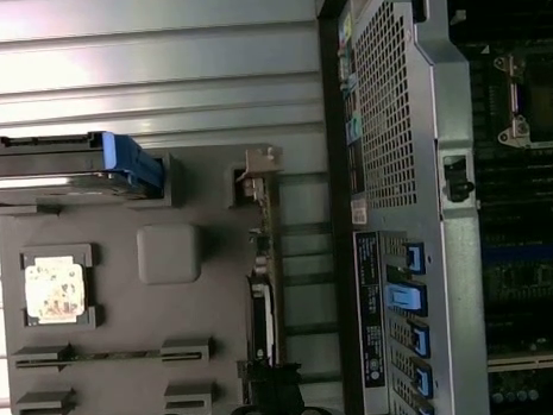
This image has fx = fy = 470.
Query: Hey, how wide's the processor chip located at (x=55, y=289)? Reply in plain English.
Result: The estimated width of the processor chip located at (x=55, y=289) is 4.4 cm.
Query: Depth of the processor chip located at (x=55, y=289) from the viewer? Reply in plain English.
Result: The range from the camera to the processor chip located at (x=55, y=289) is 34.7 cm.
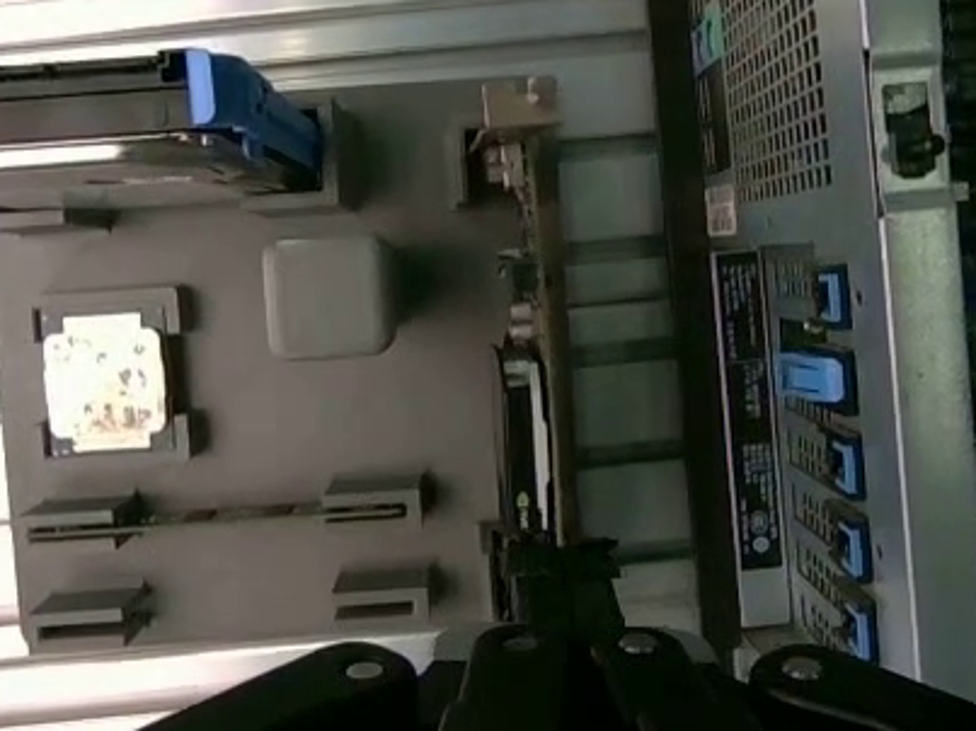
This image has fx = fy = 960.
Query: Depth of the processor chip located at (x=107, y=388) from the viewer? Reply in plain English.
Result: The range from the camera to the processor chip located at (x=107, y=388) is 34.7 cm.
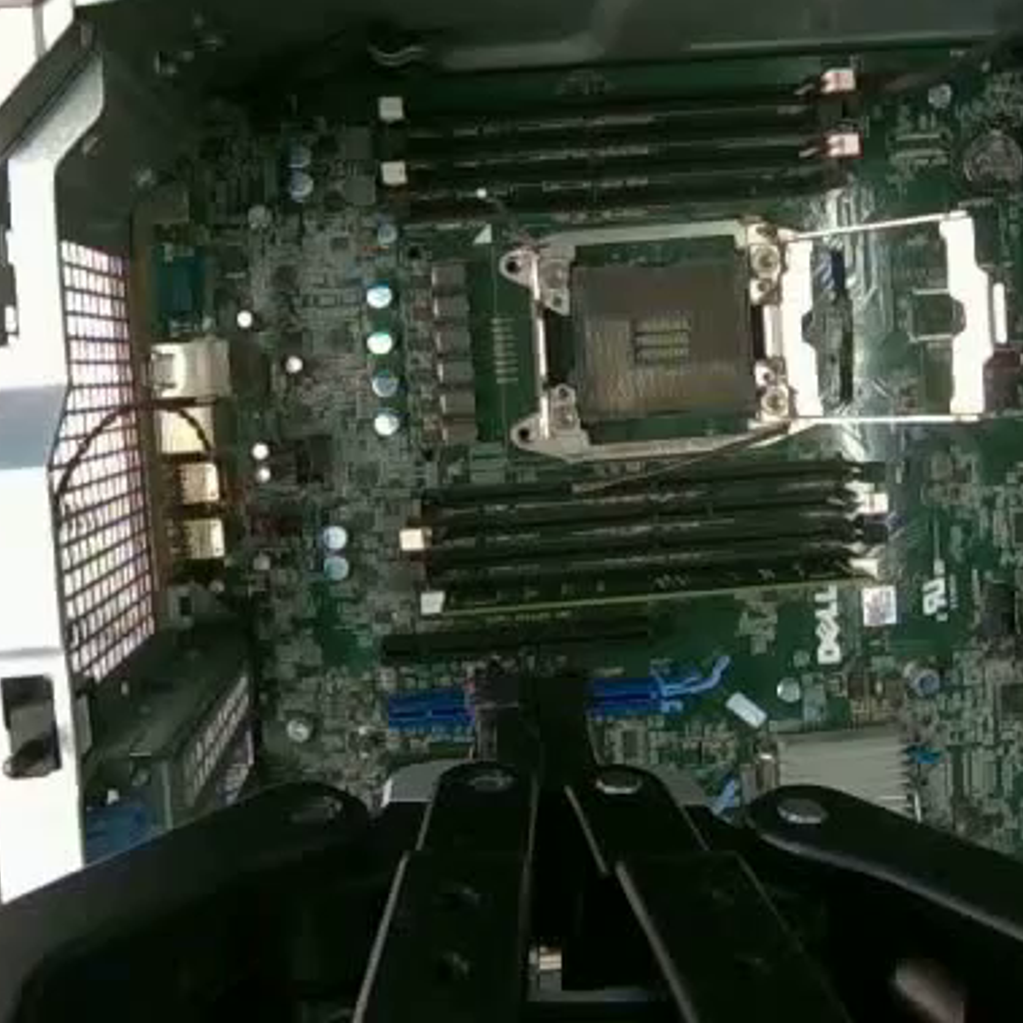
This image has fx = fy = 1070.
Query: Depth of the processor chip located at (x=665, y=333) from the viewer? Reply in plain English.
Result: The range from the camera to the processor chip located at (x=665, y=333) is 35.2 cm.
